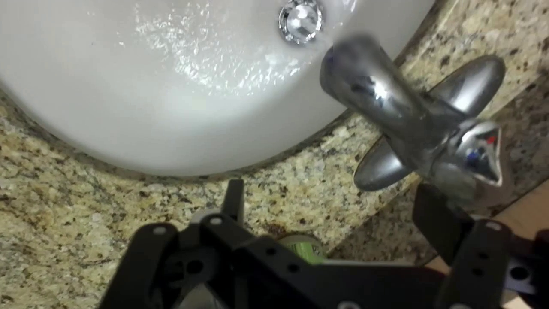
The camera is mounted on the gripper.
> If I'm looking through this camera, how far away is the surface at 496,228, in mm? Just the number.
115
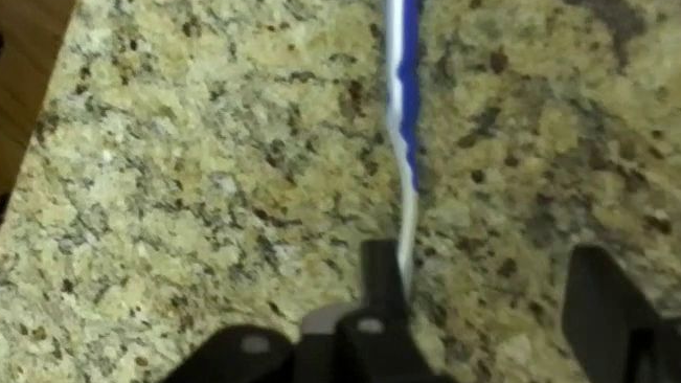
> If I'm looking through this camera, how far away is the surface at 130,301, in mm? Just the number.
350
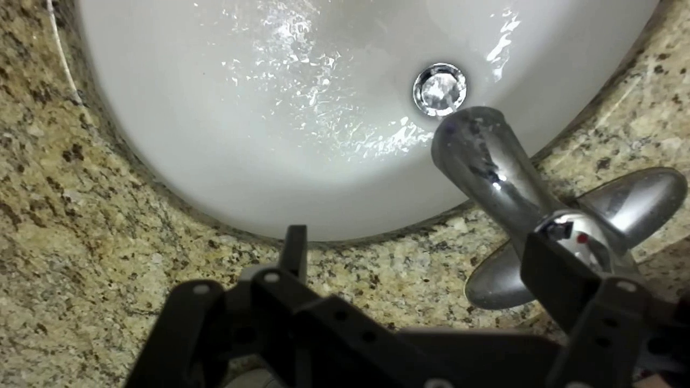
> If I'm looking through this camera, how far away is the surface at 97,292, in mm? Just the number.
373
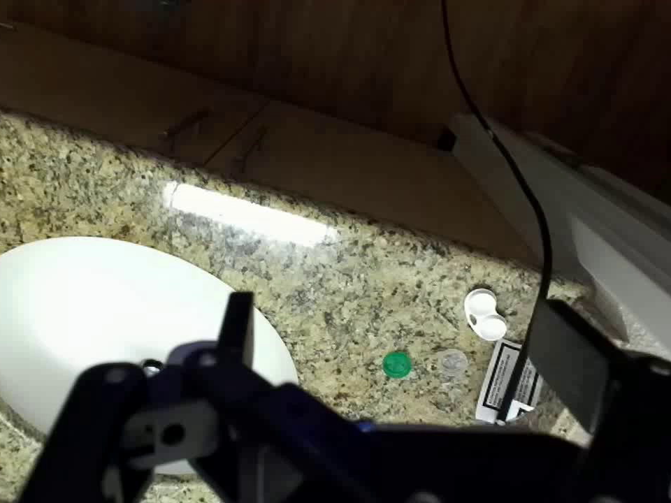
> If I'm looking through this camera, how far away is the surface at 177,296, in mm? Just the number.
561
